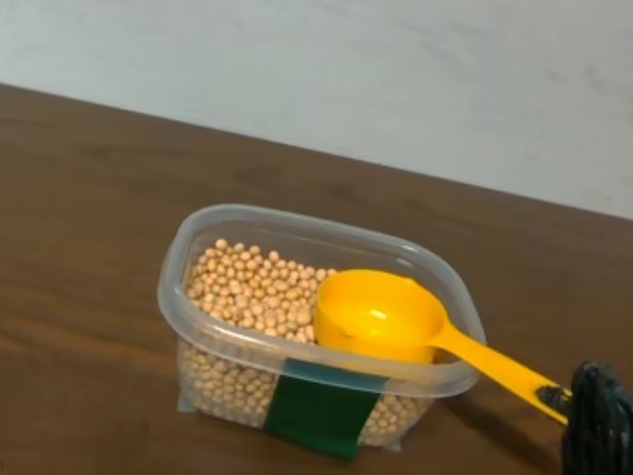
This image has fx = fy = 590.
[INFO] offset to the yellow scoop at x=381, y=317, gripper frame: right 0.060 meters / down 0.093 meters / forward 0.182 meters
